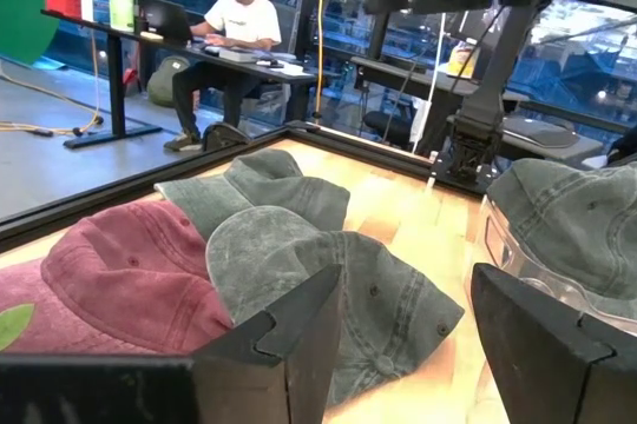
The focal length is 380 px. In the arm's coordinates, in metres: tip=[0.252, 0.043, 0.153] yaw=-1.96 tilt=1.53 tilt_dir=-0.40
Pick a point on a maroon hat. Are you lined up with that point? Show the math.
Maroon hat: pixel (120, 292)
Spot straight below the gripper: below the image
Gap right in the image ≈ -0.139 m
Gap up in the image ≈ 0.110 m
Image right, in the arm's axes = (cos(yaw), sin(yaw)) = (cos(-1.96), sin(-1.96)) = (-0.379, -0.925)
Image up, in the arm's axes = (-sin(yaw), cos(yaw)) = (0.925, -0.379)
Move = gap right · image right + gap up · image up = -0.139 · (-0.379, -0.925) + 0.110 · (0.925, -0.379) = (0.154, 0.087) m
Target = tip + move = (0.252, 0.043) + (0.154, 0.087) = (0.406, 0.130) m
Distance to move = √(0.154² + 0.087²) = 0.177 m
Lined up (within 0.02 m)? 0.177 ≥ 0.02, so no
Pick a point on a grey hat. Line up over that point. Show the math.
Grey hat: pixel (268, 249)
Spot straight below the gripper: below the image
Gap right in the image ≈ -0.060 m
Gap up in the image ≈ 0.159 m
Image right, in the arm's axes = (cos(yaw), sin(yaw)) = (cos(-1.96), sin(-1.96)) = (-0.379, -0.925)
Image up, in the arm's axes = (-sin(yaw), cos(yaw)) = (0.925, -0.379)
Move = gap right · image right + gap up · image up = -0.060 · (-0.379, -0.925) + 0.159 · (0.925, -0.379) = (0.170, -0.005) m
Target = tip + move = (0.252, 0.043) + (0.170, -0.005) = (0.422, 0.038) m
Distance to move = √(0.170² + (-0.005)²) = 0.170 m
Lined up to begin with (within 0.02 m)? 0.170 ≥ 0.02, so no
